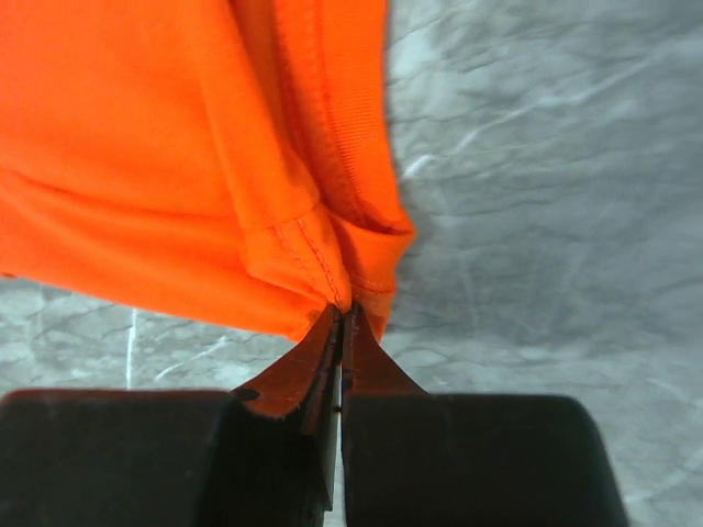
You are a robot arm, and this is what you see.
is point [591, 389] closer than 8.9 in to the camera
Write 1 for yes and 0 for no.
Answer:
1
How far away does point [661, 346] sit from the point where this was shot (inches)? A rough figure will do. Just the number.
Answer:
6
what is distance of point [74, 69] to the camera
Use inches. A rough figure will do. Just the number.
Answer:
5
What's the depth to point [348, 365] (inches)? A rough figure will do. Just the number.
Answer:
4
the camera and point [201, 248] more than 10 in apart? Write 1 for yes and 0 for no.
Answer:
0
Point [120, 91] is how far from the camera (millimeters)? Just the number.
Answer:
131
